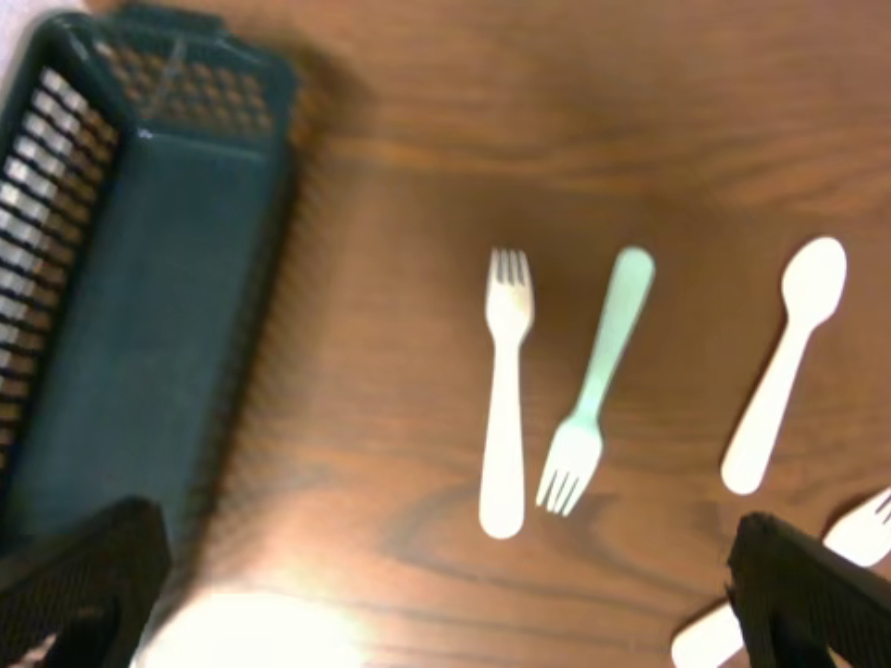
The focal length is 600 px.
1. Exercise: find the lateral displacement from the fingertips to the black basket located at column 64, row 396.
20.9cm to the left
2. What is the current distance between the fingertips and the white spoon located at column 813, row 275?
35.0cm
3. Compute the lateral displacement of the fork located at column 509, row 284 from the center of the fingertips.
3.7cm to the right
4. How far must I push the gripper forward so the fingertips line up with the fork located at column 509, row 284?
26.1cm
5. Approach-axis distance from fingertips to the black basket located at column 64, row 396, please.
20.9cm
